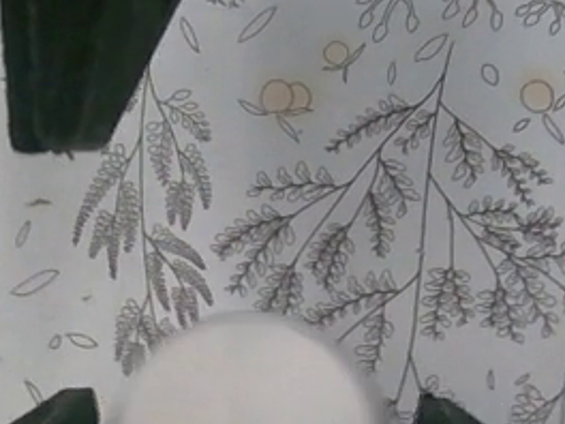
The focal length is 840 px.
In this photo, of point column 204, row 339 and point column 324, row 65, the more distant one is point column 324, row 65.
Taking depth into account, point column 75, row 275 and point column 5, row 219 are 2.4 cm apart.
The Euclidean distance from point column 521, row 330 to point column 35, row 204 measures 12.9 cm.
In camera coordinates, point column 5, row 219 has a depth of 21.8 cm.
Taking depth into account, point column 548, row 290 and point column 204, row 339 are 11.7 cm apart.
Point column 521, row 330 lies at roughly 21.2 cm from the camera.
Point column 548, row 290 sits 21.5 cm from the camera.
